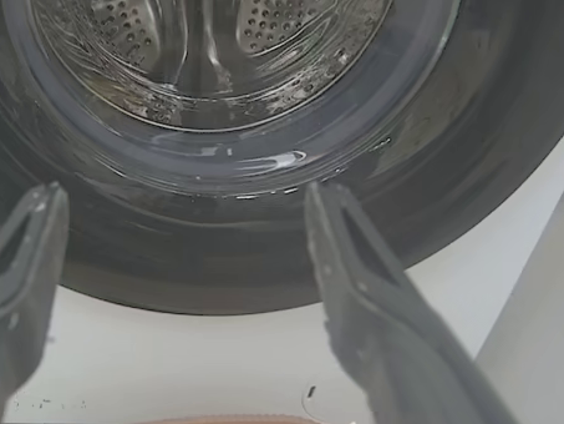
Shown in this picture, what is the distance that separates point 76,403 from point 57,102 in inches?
12.71

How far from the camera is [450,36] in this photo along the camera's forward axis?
0.433m

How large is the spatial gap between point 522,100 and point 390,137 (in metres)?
0.092

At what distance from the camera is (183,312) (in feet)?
1.625

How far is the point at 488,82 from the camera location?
0.435m

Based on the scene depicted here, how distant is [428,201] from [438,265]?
4.47 inches

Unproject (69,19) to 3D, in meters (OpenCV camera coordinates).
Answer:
(-0.154, -0.140, 0.420)

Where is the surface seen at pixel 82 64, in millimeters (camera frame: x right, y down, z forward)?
(-150, -111, 439)

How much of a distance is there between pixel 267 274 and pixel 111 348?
0.182 metres

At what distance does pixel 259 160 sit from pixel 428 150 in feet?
0.430

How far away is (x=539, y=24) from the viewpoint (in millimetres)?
411

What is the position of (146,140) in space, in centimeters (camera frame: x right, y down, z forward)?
(-11.0, -5.8, 48.2)

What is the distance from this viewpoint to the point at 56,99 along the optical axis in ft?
1.411

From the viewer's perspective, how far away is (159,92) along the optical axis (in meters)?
0.480

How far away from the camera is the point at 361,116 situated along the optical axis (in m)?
0.491

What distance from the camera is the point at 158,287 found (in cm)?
48.0

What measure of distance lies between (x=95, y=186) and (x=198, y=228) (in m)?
0.085

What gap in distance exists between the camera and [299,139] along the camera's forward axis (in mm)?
504
